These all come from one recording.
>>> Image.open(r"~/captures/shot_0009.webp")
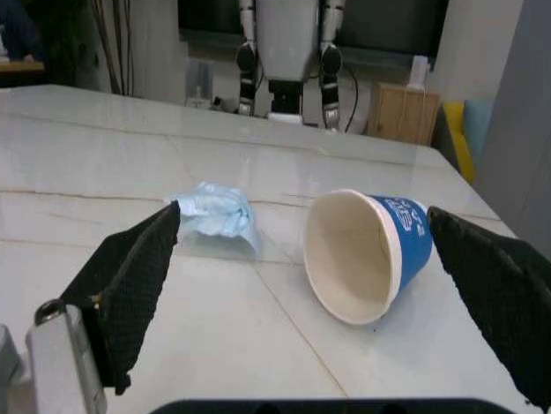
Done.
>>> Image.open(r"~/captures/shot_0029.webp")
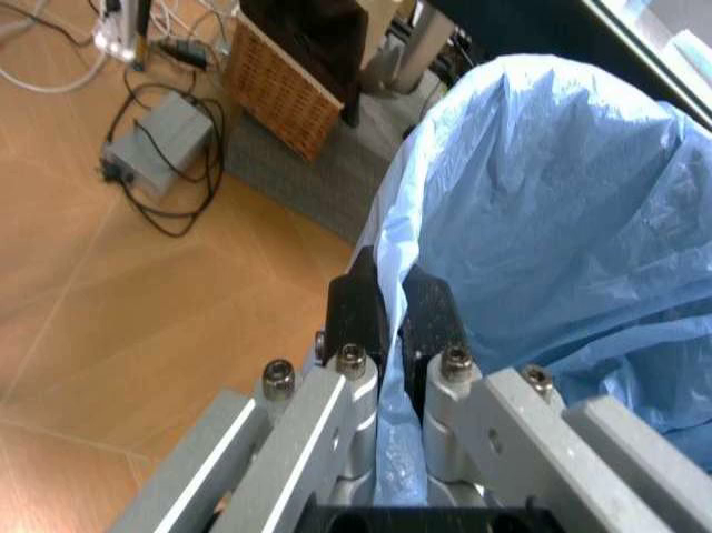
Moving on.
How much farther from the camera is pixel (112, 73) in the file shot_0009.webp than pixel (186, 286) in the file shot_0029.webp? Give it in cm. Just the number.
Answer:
160.0
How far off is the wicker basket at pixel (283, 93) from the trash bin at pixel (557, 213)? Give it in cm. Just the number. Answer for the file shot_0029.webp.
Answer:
90.6
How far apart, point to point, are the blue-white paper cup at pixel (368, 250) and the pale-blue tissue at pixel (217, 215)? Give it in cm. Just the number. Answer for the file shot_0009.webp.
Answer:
17.5
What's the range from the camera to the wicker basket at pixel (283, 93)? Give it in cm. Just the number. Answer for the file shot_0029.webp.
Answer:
97.2
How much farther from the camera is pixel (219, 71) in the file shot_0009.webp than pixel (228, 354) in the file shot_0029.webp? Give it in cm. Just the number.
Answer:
169.7
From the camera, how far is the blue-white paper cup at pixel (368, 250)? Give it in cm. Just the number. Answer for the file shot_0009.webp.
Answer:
24.8
